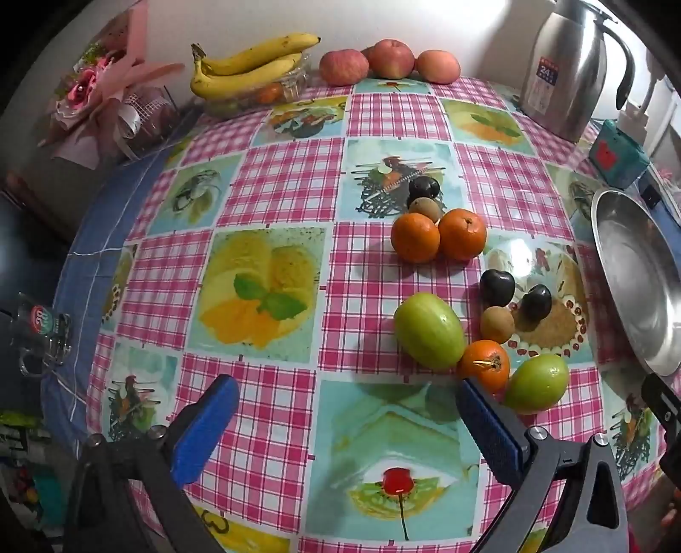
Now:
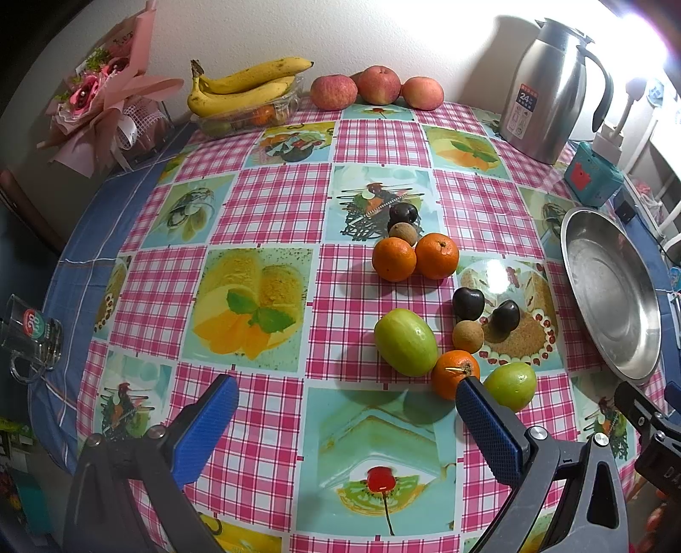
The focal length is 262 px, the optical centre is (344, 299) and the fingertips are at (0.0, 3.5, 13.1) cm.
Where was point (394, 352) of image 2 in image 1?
[416, 341]
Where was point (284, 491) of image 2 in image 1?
[294, 492]
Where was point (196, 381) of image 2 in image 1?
[202, 373]
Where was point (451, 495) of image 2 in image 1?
[472, 498]
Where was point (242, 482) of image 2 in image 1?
[250, 481]
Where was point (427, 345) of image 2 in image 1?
[452, 334]
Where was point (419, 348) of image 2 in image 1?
[444, 338]
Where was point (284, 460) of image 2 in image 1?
[293, 459]
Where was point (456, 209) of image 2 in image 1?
[481, 185]
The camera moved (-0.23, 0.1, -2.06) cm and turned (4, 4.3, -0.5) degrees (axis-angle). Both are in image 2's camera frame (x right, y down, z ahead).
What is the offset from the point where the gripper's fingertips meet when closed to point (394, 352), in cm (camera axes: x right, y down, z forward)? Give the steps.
Match in image 1: (416, 341)
Lens distortion: small
Without the rotation = (416, 341) rotated by (-4, -4.3, 0.5) degrees = (396, 360)
Parallax in y = 360 - 352 = 8 px, too small to triangulate
Depth ≈ 16.9 cm
Right of the camera = (x - centre x) × depth / focal length = (394 - 344) × 16.9 / 262 = 3.2 cm
Down from the camera = (y - centre y) × depth / focal length = (352 - 299) × 16.9 / 262 = 3.4 cm
From the fingertips = (right, down, depth) - fingertips = (3.2, 3.4, 16.9) - (0.0, 3.5, 13.1) = (3.2, -0.1, 3.8) cm
Is that point where the fingertips would close? no
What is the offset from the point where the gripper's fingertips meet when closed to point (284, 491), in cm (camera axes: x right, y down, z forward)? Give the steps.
Match in image 1: (294, 492)
Lens distortion: large, but it has little effect on this depth
Without the rotation = (294, 492) rotated by (-4, -4.3, 0.5) degrees = (268, 525)
Parallax in y = 525 - 491 = 34 px
Pixels from centre = 525 - 299 = 226 px
Depth = (focal length × move down - pixels from centre × move ahead) / parallax = (262 × 0.1 - 226 × (-2.06)) / 34 = (26.2 - (-465.56)) / 34 = 491.76 / 34 = 14.5 cm
Right of the camera ≈ -4.2 cm
Down from the camera ≈ 13.6 cm
From the fingertips = (right, down, depth) - fingertips = (-4.2, 13.6, 14.5) - (0.0, 3.5, 13.1) = (-4.2, 10.1, 1.4) cm
Is that point where the fingertips would close? no
